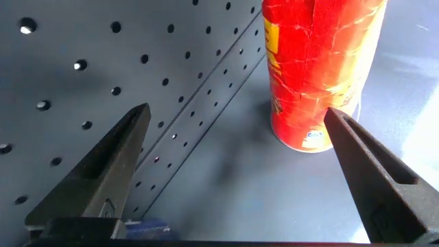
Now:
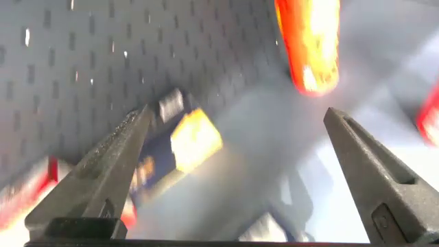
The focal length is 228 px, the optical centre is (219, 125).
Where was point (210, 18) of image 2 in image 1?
[113, 36]
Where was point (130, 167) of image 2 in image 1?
on the gripper
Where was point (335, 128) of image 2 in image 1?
on the gripper
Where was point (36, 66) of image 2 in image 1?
out of view
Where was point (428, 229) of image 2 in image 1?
on the gripper
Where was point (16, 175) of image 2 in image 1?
out of view
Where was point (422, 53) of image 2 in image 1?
out of view
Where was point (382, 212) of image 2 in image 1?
on the gripper
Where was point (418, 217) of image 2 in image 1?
on the gripper
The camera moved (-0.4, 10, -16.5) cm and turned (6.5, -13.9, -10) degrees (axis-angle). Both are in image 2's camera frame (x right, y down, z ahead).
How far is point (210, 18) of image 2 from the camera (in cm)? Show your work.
Same point in image 1: (113, 36)
Lens distortion: small
Without the rotation = (113, 36) rotated by (-6.5, 13.9, 10) degrees = (190, 59)
Parallax in y = 59 - 18 = 41 px
Pixels from centre = 59 - 125 = -66 px
Depth = (focal length * move down - pixels from centre * move ahead) / parallax = (228 * 10 - (-66) * (-16.5)) / 41 = (2280 - 1089) / 41 = 1191 / 41 = 29.0 cm
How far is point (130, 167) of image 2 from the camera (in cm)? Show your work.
Same point in image 1: it moves with the camera, so can't triangulate
Depth by eye ~ 9.9 cm
